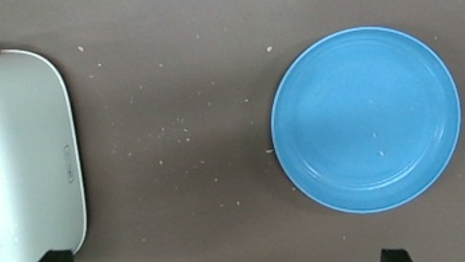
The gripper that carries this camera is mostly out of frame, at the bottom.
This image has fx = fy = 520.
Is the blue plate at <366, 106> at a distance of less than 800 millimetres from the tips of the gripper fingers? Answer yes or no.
yes
